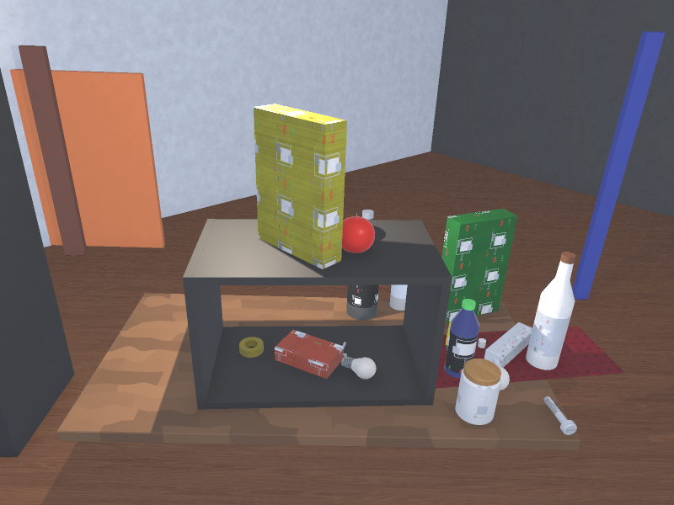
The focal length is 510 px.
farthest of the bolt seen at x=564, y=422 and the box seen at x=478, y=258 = The box
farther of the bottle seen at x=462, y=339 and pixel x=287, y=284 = The bottle seen at x=462, y=339
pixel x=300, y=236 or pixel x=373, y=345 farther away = Pixel x=373, y=345
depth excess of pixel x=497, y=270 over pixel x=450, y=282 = 0.43m
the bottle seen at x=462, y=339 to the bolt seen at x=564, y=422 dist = 0.27m
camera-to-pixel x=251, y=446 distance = 1.81m
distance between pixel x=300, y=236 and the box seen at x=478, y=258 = 0.58m
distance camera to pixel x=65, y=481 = 1.66m
